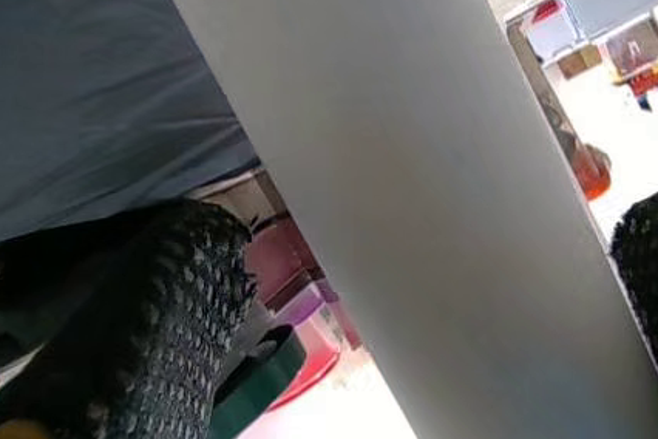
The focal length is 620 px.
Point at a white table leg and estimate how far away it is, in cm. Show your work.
Position in the image: (390, 156)
Opposite edges: (312, 249), (537, 108)
Size in pixels = sqrt((537 - 312)**2 + (249 - 108)**2) = 266 px
Real size ~ 3.6 cm
Distance from the camera = focal length * real size / size in pixels = 620 * 3.6 / 266 = 8.4 cm
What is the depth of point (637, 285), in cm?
9.1
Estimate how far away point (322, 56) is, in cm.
8.0
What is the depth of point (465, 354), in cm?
8.1
